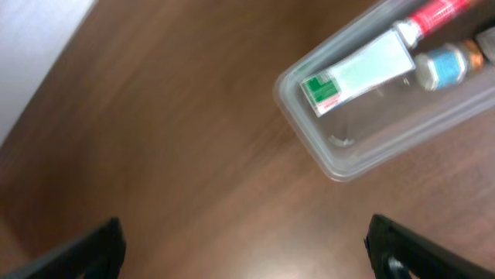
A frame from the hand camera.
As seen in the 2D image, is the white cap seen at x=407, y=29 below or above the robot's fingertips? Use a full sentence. The white cap seen at x=407, y=29 appears above the robot's fingertips in the 2D image.
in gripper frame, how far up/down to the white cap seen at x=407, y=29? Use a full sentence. The TCP, moving up or down in gripper coordinates to center on the white cap seen at x=407, y=29, needs to go 60 mm up.
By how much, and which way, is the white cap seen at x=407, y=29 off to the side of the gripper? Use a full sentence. With respect to the gripper tips, the lateral displacement of the white cap seen at x=407, y=29 is 185 mm to the right.
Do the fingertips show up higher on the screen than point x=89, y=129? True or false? False.
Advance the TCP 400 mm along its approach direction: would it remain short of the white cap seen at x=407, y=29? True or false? False
